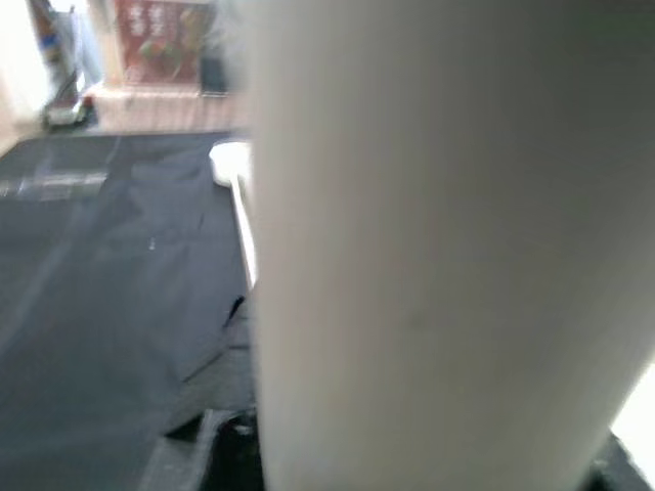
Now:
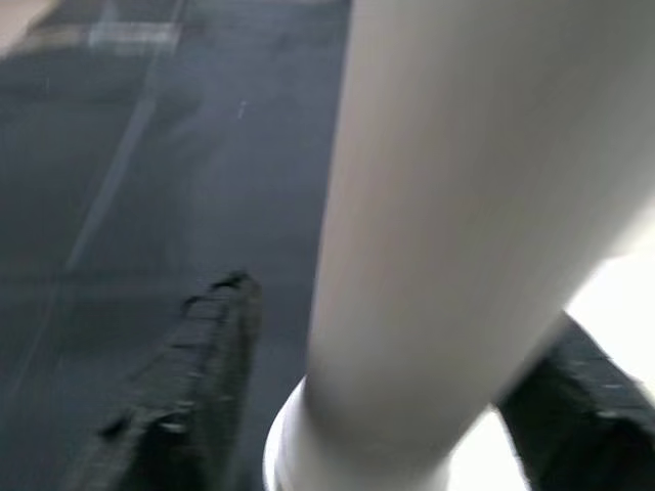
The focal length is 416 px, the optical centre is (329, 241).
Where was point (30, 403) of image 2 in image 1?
out of view
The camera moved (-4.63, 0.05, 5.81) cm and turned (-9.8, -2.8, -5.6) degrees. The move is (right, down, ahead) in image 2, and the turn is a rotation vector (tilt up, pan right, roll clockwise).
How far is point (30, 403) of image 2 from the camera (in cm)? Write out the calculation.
Match in image 1: out of view, so can't triangulate
Depth by eye ≈ 16.6 cm
